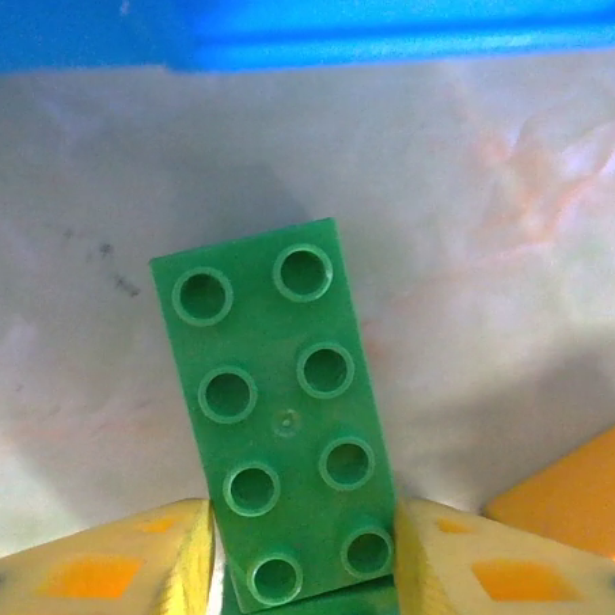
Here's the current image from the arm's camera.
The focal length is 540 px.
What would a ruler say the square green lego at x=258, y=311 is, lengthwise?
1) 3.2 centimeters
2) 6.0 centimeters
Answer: 2
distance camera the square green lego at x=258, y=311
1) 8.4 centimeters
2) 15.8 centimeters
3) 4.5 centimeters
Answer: 1
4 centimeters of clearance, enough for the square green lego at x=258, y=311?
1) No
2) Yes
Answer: 2
